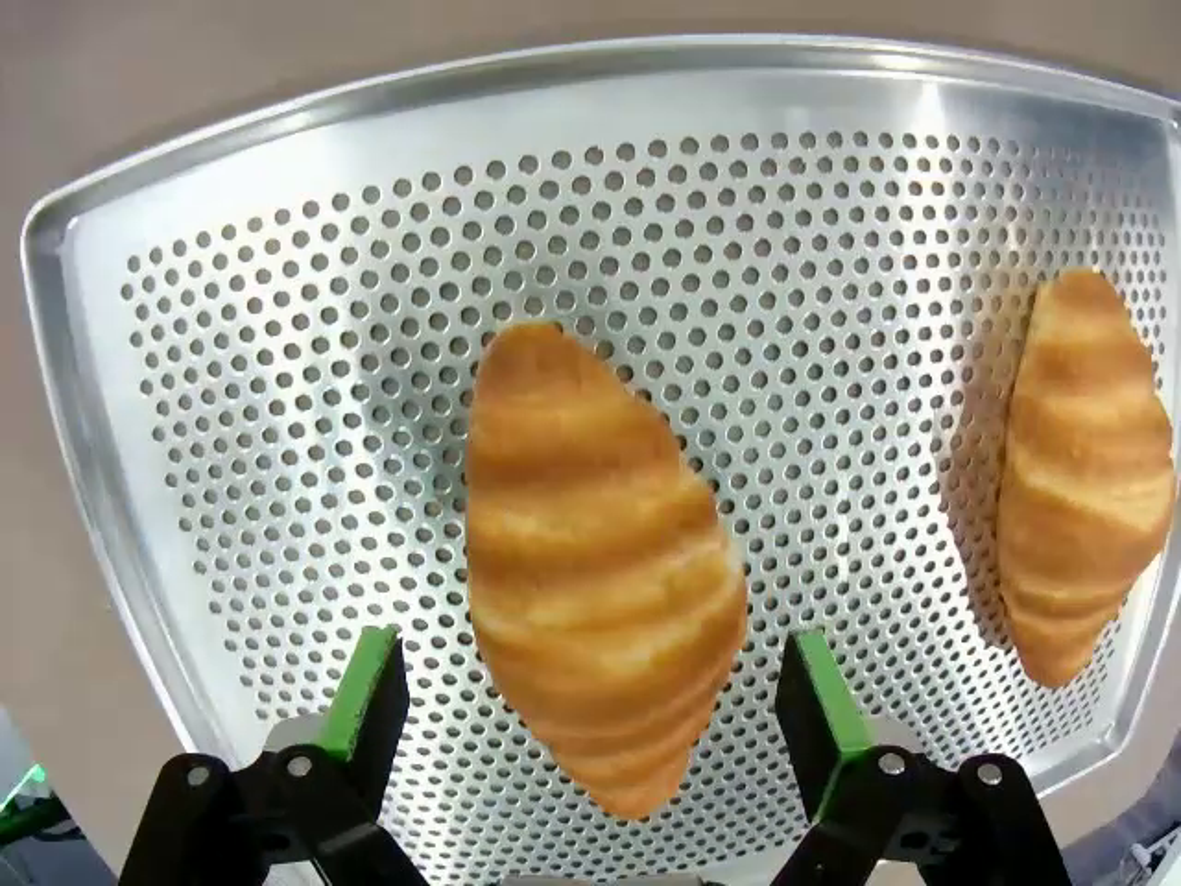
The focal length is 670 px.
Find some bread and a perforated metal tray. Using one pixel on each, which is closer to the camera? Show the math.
Bread: at (604, 586), depth: about 14.1 cm
Perforated metal tray: at (801, 235), depth: about 16.4 cm
Depths: 14.1 < 16.4
Answer: bread
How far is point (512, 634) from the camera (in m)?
0.146
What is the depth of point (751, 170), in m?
0.158
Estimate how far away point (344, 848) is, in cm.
7.3
